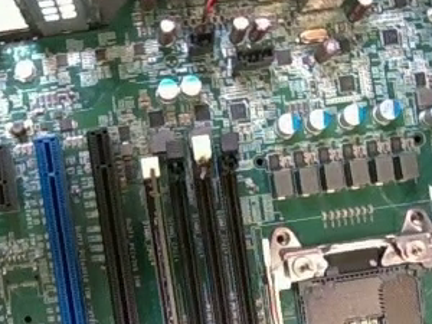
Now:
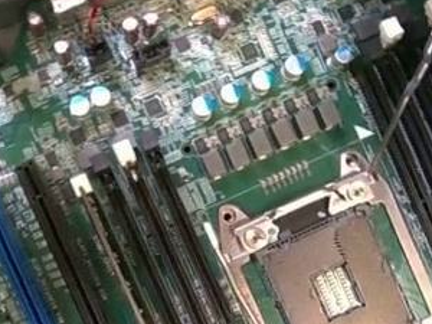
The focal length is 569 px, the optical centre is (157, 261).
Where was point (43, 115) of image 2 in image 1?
[128, 89]
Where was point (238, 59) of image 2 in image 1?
[334, 88]
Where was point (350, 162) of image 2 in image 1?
[414, 219]
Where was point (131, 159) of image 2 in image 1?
[206, 156]
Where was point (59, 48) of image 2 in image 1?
[165, 27]
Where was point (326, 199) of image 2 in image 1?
[381, 249]
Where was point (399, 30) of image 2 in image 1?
out of view
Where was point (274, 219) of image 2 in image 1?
[326, 254]
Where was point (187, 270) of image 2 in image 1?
[227, 280]
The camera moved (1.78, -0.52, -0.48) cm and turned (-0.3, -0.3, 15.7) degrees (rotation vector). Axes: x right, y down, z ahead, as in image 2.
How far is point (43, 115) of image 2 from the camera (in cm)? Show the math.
In image 1: (128, 89)
Lens distortion: small
Corrected for the turn = (128, 89) rotated by (0.3, 0.3, -15.7) degrees = (85, 100)
Parallax in x = 85 − 43 = 42 px
Pixels from centre = 85 − 157 = -72 px
Depth = (focal length × move right − pixels from centre × move ahead) / parallax = (569 × 1.78 − (-72) × (-0.48)) / 42 = (1012.82 − 34.56) / 42 = 978.26 / 42 = 23.3 cm
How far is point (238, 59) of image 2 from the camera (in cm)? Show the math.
In image 1: (334, 88)
Lens distortion: small
Corrected for the turn = (334, 88) rotated by (0.3, 0.3, -15.7) degrees = (284, 43)
Parallax in x = 284 − 238 = 46 px
Pixels from centre = 284 − 157 = 127 px
Depth = (focal length × move right − pixels from centre × move ahead) / parallax = (569 × 1.78 − 127 × (-0.48)) / 46 = (1012.82 − (-60.96)) / 46 = 1073.78 / 46 = 23.3 cm
